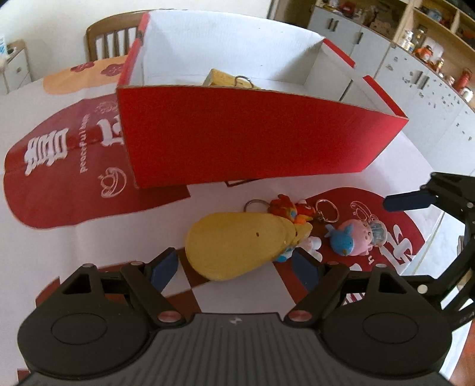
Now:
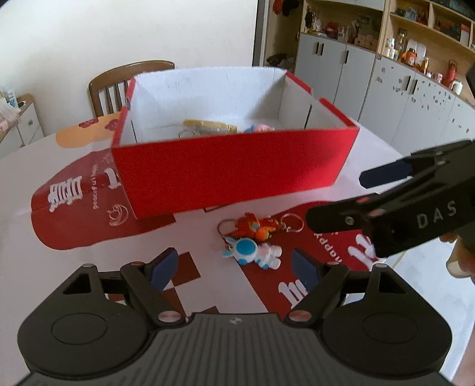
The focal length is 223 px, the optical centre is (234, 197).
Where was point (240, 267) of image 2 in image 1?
[272, 261]
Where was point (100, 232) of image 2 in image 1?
[89, 206]
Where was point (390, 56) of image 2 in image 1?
[405, 48]
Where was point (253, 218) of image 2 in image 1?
[288, 203]
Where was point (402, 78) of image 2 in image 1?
[414, 71]
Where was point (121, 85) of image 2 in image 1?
[121, 32]
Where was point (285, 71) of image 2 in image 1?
[323, 37]
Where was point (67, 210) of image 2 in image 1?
[46, 173]
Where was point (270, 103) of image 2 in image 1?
[298, 68]
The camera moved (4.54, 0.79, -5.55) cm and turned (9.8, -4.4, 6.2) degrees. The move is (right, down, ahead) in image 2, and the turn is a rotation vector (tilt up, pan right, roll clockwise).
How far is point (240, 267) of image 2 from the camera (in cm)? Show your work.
In image 1: (272, 261)
Lens distortion: small
Without the rotation = (272, 261) rotated by (-9.8, 4.4, -6.2) degrees = (303, 300)
Shift in x = 303 - 240 = 63 px
Pixels from centre = 303 - 234 = 69 px
Depth = (focal length · move right - pixels from centre · move ahead) / shift = (223 · 4.54 - 69 · (-5.55)) / 63 = (1012.42 - (-382.95)) / 63 = 1395.37 / 63 = 22.1 cm
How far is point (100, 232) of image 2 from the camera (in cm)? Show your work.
In image 1: (89, 206)
Lens distortion: too large to triangulate
Estimated depth ≈ 22.2 cm
